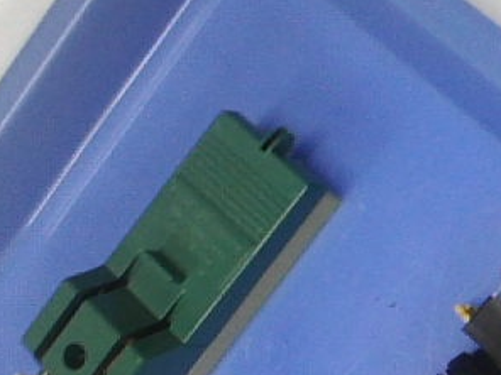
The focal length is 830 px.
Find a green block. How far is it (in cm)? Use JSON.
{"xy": [129, 335], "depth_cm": 26.4}
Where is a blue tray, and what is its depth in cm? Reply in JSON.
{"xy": [457, 149], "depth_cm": 27.7}
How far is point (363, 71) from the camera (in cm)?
28.9
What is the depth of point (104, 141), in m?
0.321
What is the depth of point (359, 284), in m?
0.286
